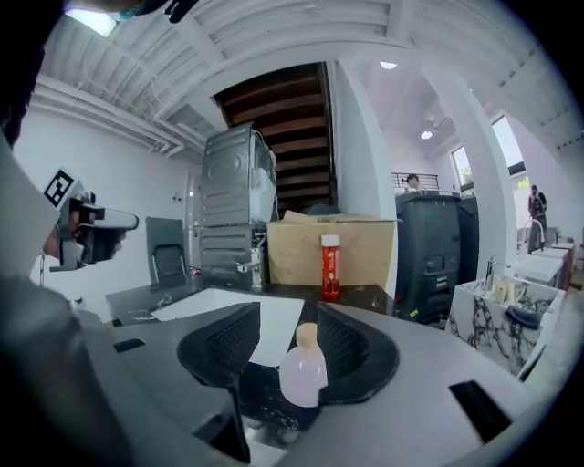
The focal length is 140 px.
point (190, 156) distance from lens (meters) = 2.12
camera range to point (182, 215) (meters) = 2.05
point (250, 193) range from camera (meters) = 0.92
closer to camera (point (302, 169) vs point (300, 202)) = point (302, 169)
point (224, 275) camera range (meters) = 0.95
